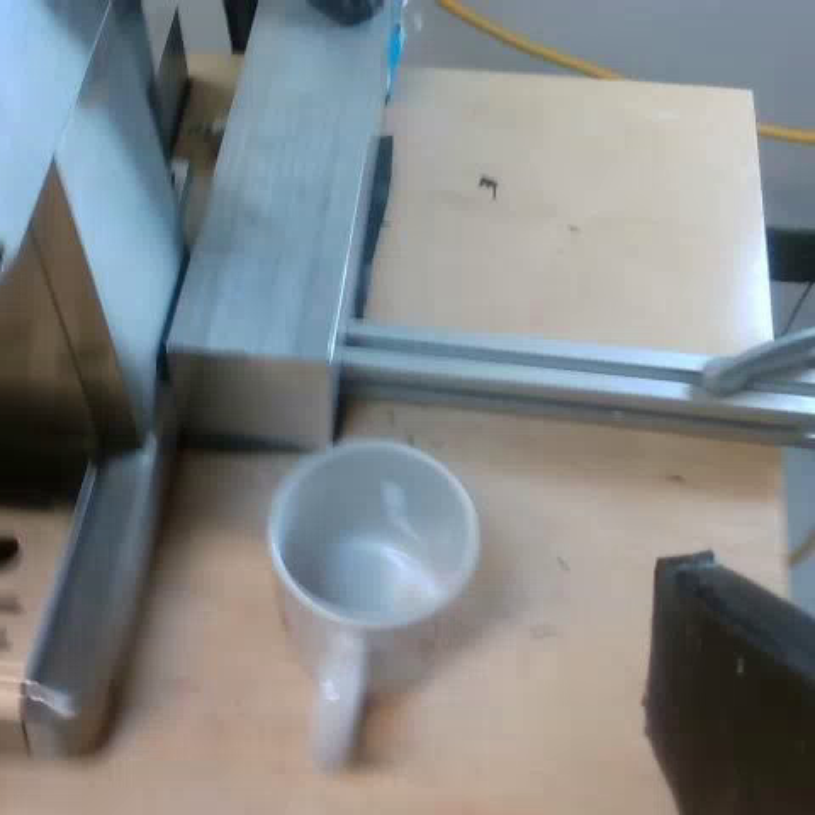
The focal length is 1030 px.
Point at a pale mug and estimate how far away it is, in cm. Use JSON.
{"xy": [376, 533], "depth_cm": 47.0}
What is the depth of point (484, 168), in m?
0.651
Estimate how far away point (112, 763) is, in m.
0.456
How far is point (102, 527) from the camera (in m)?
0.458
